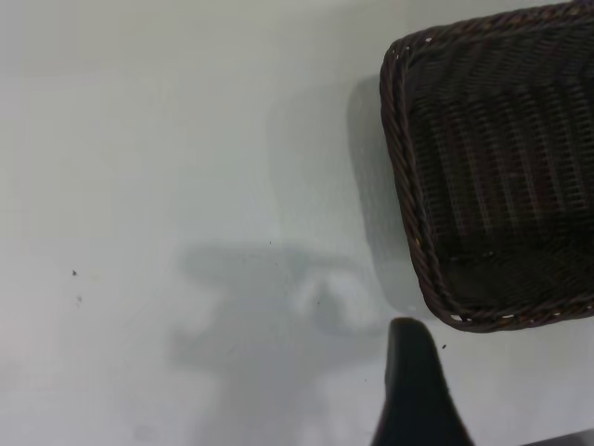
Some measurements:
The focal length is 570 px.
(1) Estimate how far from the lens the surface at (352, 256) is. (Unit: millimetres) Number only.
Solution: 457
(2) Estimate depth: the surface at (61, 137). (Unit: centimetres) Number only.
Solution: 45.2
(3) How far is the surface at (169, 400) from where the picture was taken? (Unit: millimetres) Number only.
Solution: 442
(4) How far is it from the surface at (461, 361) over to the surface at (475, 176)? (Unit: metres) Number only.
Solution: 0.373
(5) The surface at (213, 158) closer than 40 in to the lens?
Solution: Yes
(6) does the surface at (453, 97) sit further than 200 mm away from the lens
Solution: Yes
